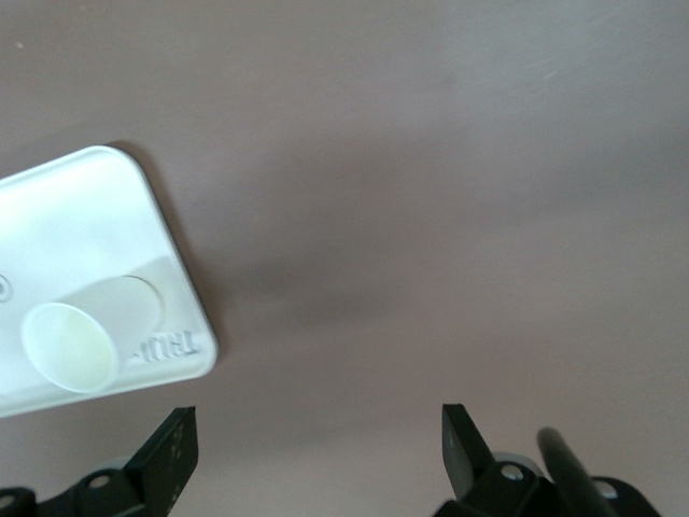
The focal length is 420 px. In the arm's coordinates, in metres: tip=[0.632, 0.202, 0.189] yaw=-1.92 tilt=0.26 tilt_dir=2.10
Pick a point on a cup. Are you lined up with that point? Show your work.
Cup: pixel (78, 336)
Where the gripper would land: (371, 260)
Offset right in the image ≈ -0.219 m
Offset up in the image ≈ -0.047 m
Image right, in the arm's axes = (cos(yaw), sin(yaw)) = (cos(-1.92), sin(-1.92)) = (-0.342, -0.940)
Image up, in the arm's axes = (-sin(yaw), cos(yaw)) = (0.940, -0.342)
Move = offset right × image right + offset up × image up = -0.219 × (-0.342, -0.940) + (-0.047) × (0.940, -0.342) = (0.031, 0.222) m
New position = tip + move = (0.632, 0.202) + (0.031, 0.222) = (0.663, 0.424) m
Length of the move = √(0.031² + 0.222²) = 0.224 m
Lined up (within 0.02 m)? 0.224 ≥ 0.02, so no
